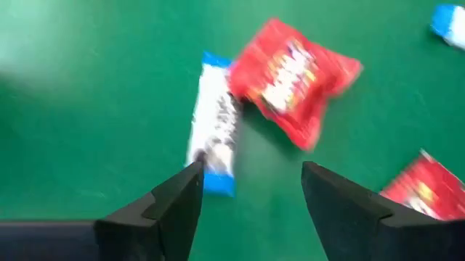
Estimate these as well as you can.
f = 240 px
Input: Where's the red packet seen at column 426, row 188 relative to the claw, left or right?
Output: right
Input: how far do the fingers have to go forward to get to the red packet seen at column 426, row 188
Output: 0.029 metres
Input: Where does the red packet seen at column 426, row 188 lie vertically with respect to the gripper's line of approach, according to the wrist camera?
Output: 0.028 metres down
